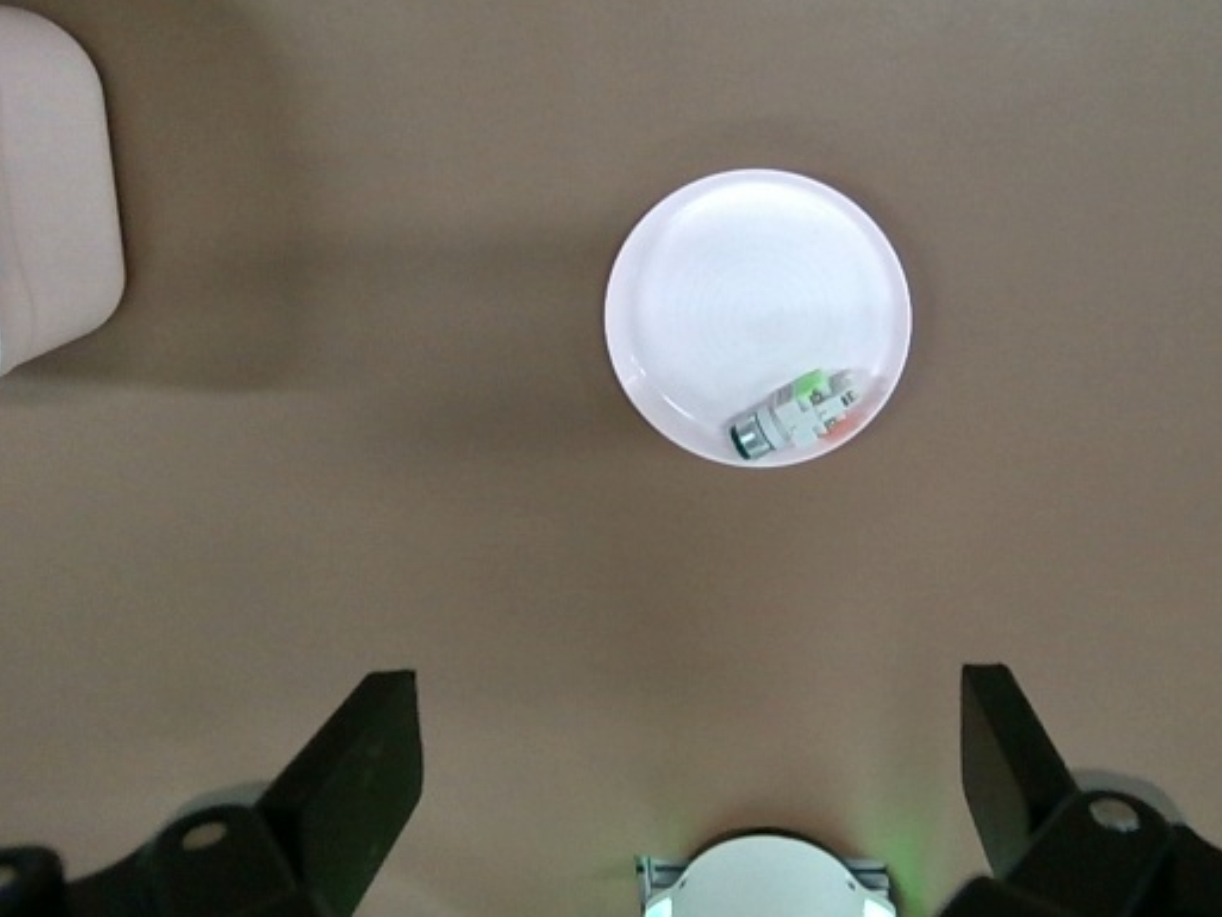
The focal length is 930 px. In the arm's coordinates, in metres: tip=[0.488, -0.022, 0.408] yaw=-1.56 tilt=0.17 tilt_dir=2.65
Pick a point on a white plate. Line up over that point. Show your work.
White plate: at (758, 279)
Going straight down, the gripper lands at: (782, 268)
Error right in the image ≈ -0.014 m
Error up in the image ≈ -0.007 m
Image right, in the arm's axes = (cos(yaw), sin(yaw)) = (cos(-1.56), sin(-1.56)) = (0.011, -1.000)
Image up, in the arm's axes = (-sin(yaw), cos(yaw)) = (1.000, 0.011)
Move = error right × image right + error up × image up = -0.014 × (0.011, -1.000) + (-0.007) × (1.000, 0.011) = (-0.007, 0.014) m
Goal = tip + move = (0.488, -0.022) + (-0.007, 0.014) = (0.481, -0.008) m
Length of the move = √((-0.007)² + 0.014²) = 0.016 m
Lined up before moving (within 0.02 m)? 0.016 < 0.02, so yes
